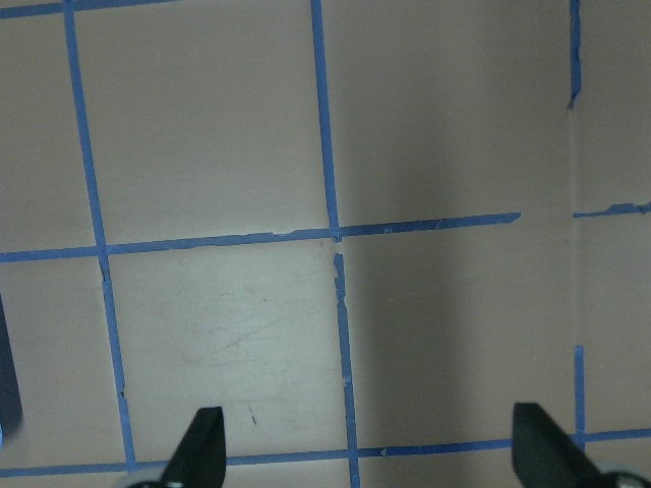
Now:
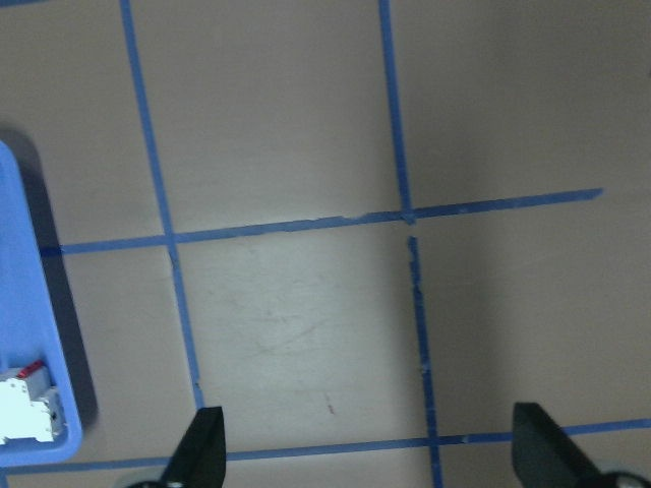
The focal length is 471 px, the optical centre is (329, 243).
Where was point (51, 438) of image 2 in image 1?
out of view
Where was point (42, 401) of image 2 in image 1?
out of view
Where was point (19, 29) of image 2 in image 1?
out of view
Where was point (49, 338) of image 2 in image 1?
out of view
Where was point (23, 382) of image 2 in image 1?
out of view
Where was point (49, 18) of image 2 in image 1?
out of view
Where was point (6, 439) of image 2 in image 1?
out of view
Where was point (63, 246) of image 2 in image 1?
out of view
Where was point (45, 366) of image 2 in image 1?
out of view
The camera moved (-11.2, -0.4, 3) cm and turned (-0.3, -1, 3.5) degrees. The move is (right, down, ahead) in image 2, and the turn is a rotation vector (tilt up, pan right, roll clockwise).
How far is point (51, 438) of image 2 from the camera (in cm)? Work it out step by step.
Match in image 1: out of view, so can't triangulate
Depth ≈ 46.0 cm
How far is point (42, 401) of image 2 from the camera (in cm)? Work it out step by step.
Match in image 1: out of view, so can't triangulate
Depth ≈ 45.5 cm
